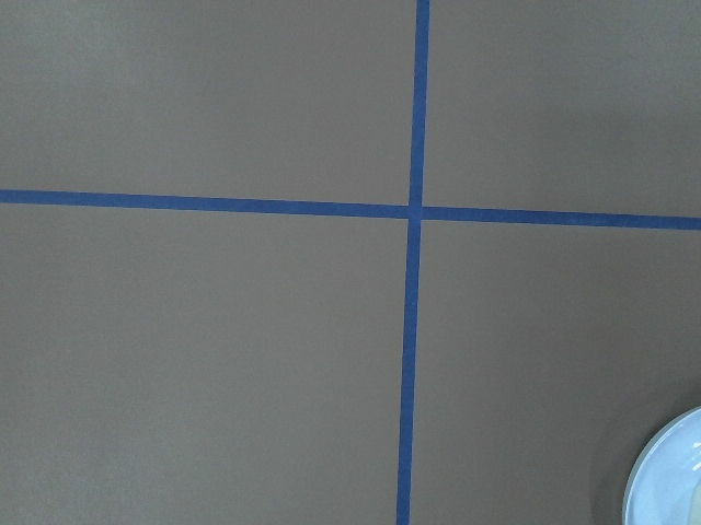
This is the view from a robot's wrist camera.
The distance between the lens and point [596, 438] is 0.418 metres.
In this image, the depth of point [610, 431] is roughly 0.418 metres.
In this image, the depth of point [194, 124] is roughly 0.408 metres.
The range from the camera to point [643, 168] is 0.418 metres.
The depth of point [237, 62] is 0.409 metres.
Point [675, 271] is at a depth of 0.421 metres.
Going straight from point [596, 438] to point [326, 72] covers 0.353 metres.
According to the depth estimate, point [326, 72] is 0.411 metres from the camera.
